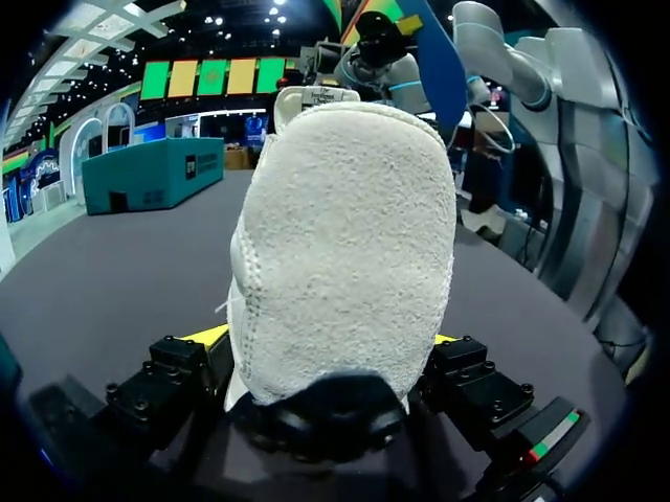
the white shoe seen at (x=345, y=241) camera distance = 0.046 m
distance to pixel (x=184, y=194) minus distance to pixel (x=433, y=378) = 0.332 m
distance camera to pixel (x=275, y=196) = 0.047 m
